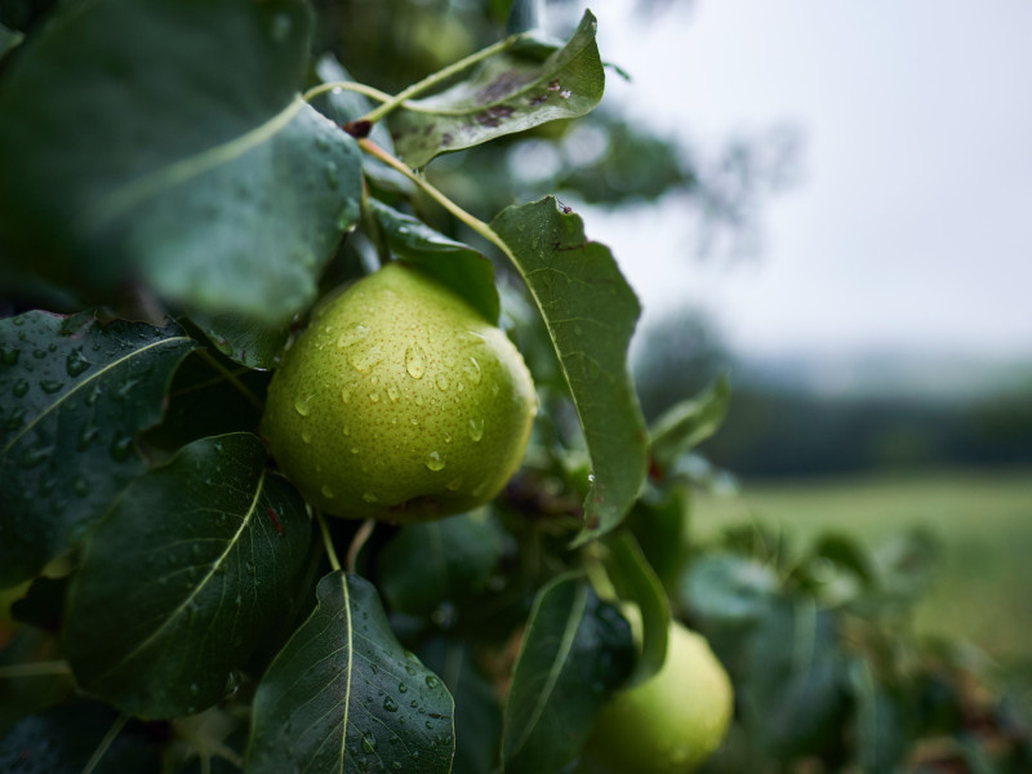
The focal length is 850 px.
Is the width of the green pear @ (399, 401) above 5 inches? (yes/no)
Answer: No.
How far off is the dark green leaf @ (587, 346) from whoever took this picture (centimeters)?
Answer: It's about 18.8 centimeters away.
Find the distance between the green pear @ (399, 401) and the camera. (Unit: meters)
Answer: Somewhere near 0.192 meters.
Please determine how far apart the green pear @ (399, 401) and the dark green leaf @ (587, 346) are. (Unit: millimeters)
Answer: Best guess: 44 millimeters.
